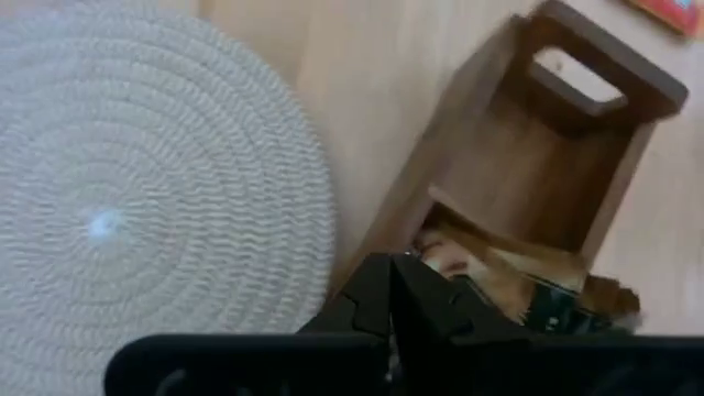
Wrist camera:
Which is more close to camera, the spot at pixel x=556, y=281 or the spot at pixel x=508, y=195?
spot at pixel x=556, y=281
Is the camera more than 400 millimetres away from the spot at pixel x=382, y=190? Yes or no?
No.
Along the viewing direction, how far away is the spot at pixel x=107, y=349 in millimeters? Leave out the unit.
143
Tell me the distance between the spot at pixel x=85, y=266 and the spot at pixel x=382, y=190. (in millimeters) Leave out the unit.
130
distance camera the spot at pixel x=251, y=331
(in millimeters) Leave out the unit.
152
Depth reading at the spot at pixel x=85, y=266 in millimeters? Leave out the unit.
144
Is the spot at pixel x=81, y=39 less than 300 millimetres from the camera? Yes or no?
Yes.
